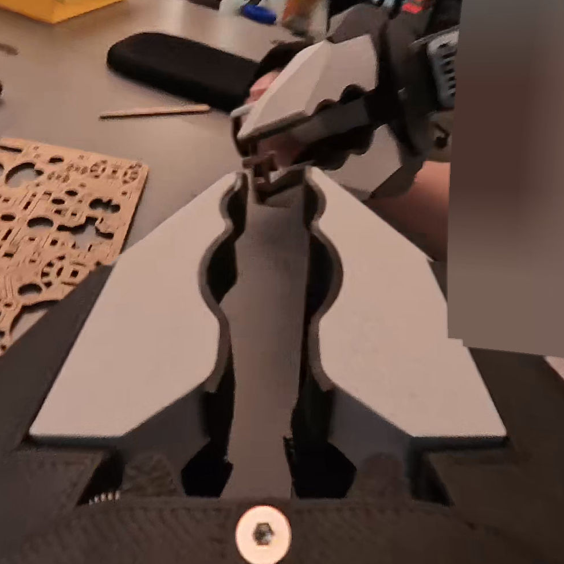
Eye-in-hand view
1. Distance, the grey table located at (61,93) to point (344,198)?
a) 69 cm b) 34 cm
b)
2. Judging from the image, how far is point (59,334) from point (269,465)?
a) 1 cm b) 3 cm c) 14 cm d) 7 cm
c)
3. What's the distance from my viewpoint to the grey table located at (61,93)?
a) 69 cm b) 36 cm
b)
4. point (100,175) vs point (420,117), which is further away
a) point (420,117) b) point (100,175)
b)
5. How far off is point (388,306) from whoever took this picture?
a) 9 cm b) 5 cm c) 14 cm d) 3 cm
a)
6. Point (388,306) and point (302,130): distance?
a) 18 cm b) 11 cm c) 27 cm d) 7 cm
a)
7. How far does the camera sit from point (302,130)?
a) 24 cm b) 12 cm c) 7 cm
a)
8. I'd like the distance from the camera to point (344,198).
a) 11 cm b) 4 cm c) 2 cm d) 6 cm
a)
